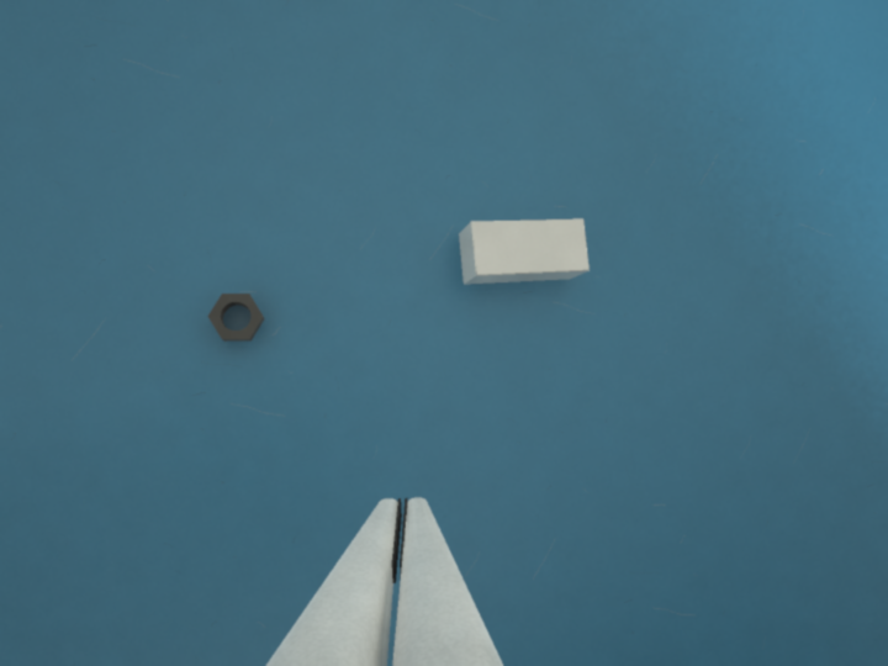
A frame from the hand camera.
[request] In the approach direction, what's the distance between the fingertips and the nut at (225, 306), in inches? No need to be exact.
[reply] 4 in
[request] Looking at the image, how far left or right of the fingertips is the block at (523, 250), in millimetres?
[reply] 49 mm right
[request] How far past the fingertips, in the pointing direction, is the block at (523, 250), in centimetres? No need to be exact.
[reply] 14 cm
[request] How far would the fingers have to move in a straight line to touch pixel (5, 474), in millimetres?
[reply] 182 mm
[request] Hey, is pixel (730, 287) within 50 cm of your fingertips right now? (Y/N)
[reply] Y
